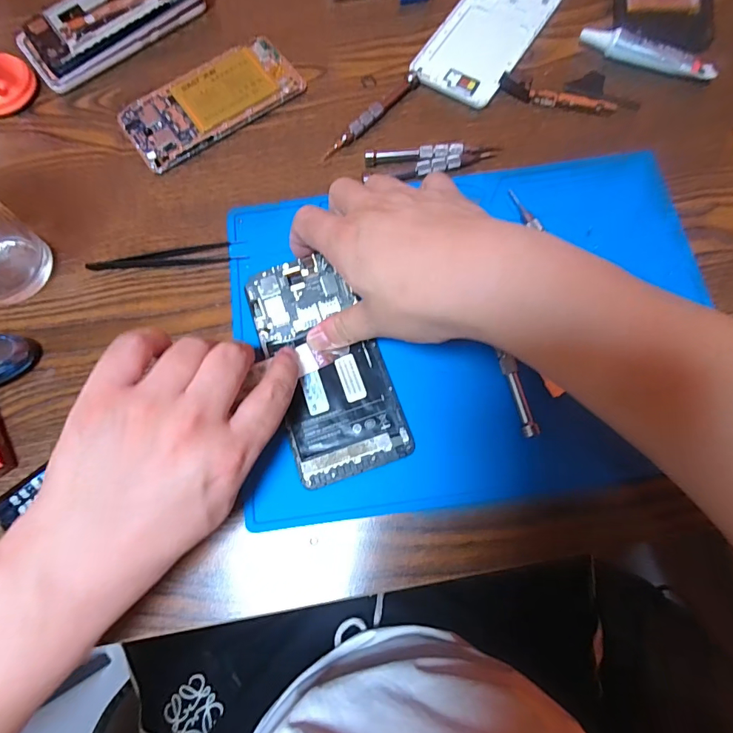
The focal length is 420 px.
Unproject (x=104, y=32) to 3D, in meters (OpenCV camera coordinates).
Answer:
(-0.218, -0.278, 0.351)

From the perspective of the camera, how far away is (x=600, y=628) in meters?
0.46

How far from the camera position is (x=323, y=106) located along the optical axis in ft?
1.12

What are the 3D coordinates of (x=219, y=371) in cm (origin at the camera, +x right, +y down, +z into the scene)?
(-7.6, 0.2, 21.9)

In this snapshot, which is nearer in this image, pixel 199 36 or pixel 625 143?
pixel 625 143

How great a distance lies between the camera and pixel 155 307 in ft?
0.99

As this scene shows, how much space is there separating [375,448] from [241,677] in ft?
1.10

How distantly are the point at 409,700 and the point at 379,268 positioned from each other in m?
0.32

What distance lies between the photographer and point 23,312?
30.3 cm

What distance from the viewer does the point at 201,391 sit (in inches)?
8.28

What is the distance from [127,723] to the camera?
1.524 ft

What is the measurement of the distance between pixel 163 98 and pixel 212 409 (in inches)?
11.22

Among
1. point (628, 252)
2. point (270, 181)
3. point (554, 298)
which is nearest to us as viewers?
point (554, 298)

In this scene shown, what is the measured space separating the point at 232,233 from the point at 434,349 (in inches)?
6.72

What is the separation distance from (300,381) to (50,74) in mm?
339

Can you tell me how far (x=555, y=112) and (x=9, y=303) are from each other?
43.7 centimetres

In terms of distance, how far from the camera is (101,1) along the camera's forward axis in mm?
365

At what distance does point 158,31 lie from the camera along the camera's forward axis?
0.36 m

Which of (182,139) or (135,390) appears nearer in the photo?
(135,390)

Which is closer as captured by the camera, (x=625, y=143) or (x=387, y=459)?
(x=387, y=459)

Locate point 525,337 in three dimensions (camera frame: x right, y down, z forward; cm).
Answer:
(6.6, -1.2, 17.5)

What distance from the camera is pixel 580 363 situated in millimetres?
168

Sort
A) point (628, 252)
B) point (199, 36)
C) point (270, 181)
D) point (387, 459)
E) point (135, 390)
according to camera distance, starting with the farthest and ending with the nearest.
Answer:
point (199, 36)
point (270, 181)
point (628, 252)
point (387, 459)
point (135, 390)
